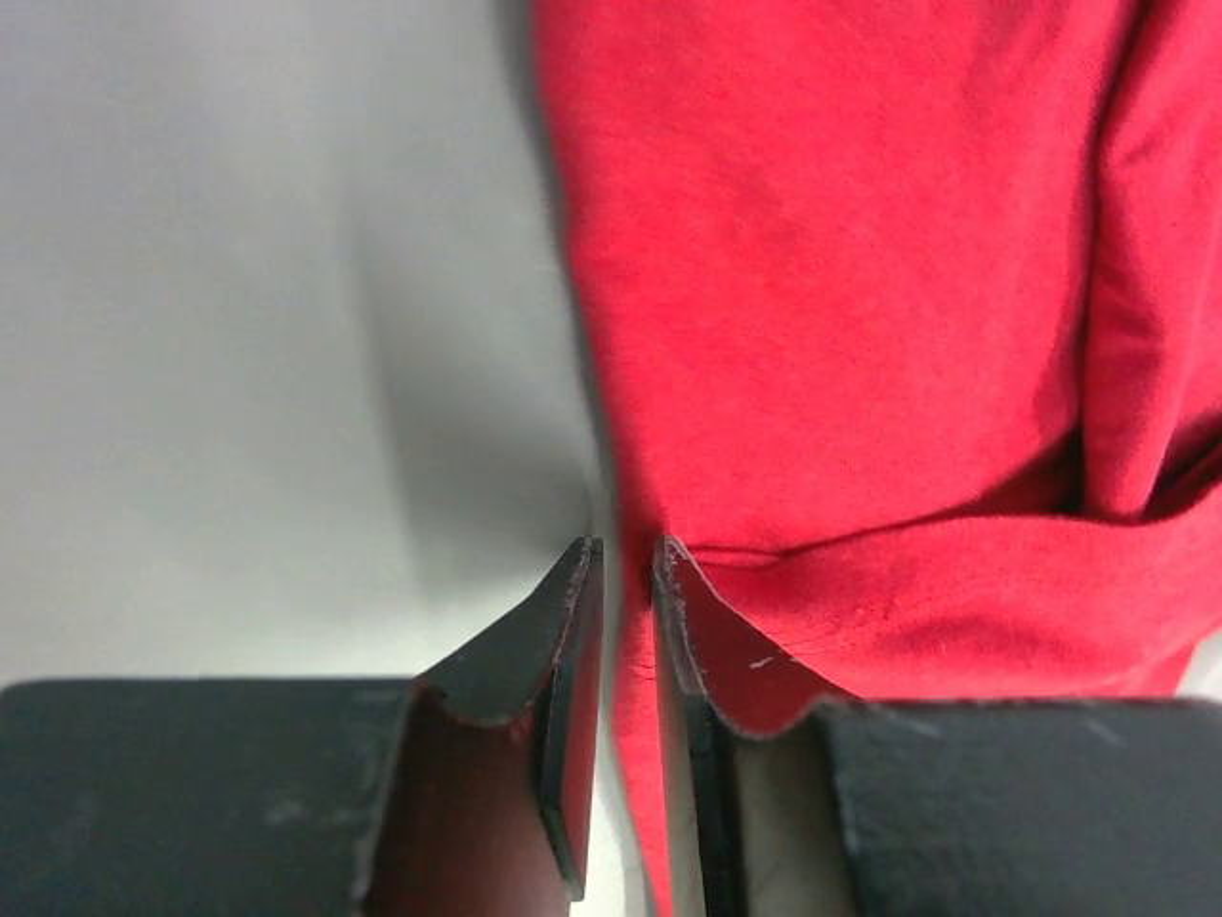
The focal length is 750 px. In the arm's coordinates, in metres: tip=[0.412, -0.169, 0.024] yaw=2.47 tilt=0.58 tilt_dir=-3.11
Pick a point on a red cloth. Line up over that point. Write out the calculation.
Red cloth: pixel (892, 247)
Spot straight below the gripper: (619, 548)
Offset right in the picture ≈ 0.054 m
Offset up in the picture ≈ 0.056 m
Picture right, in the arm's axes = (cos(yaw), sin(yaw)) = (cos(2.47), sin(2.47)) = (-0.783, 0.622)
Picture up, in the arm's axes = (-sin(yaw), cos(yaw)) = (-0.622, -0.783)
Move = offset right × picture right + offset up × picture up = 0.054 × (-0.783, 0.622) + 0.056 × (-0.622, -0.783) = (-0.077, -0.010) m
New position = tip + move = (0.412, -0.169) + (-0.077, -0.010) = (0.335, -0.179) m
Length of the move = √((-0.077)² + (-0.010)²) = 0.078 m
Lined up before moving (within 0.02 m)? 0.078 ≥ 0.02, so no
